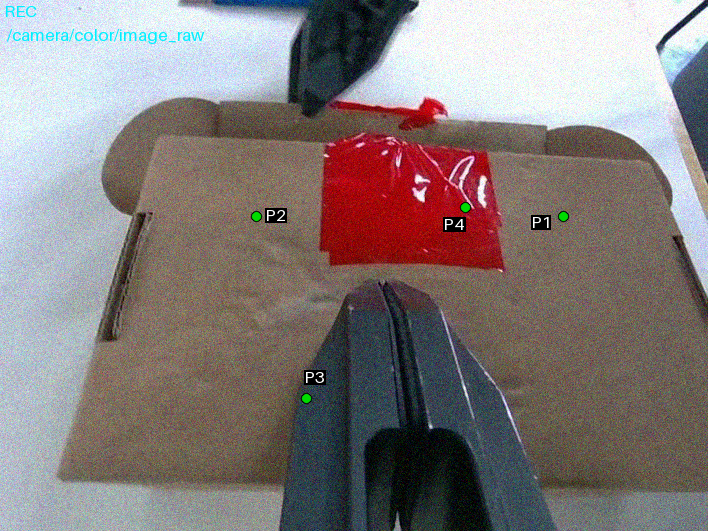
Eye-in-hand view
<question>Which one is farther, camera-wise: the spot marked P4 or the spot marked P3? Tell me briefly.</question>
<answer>The spot marked P4 is more distant.</answer>
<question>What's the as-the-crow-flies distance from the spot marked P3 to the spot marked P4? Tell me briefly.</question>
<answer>Roughly 7.5 centimetres.</answer>
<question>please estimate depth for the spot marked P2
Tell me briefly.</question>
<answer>It's roughly 11.1 centimetres from the lens.</answer>
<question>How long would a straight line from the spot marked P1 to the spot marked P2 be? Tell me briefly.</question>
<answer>About 8.4 centimetres apart.</answer>
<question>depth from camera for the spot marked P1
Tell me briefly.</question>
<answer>It's 12.1 centimetres away.</answer>
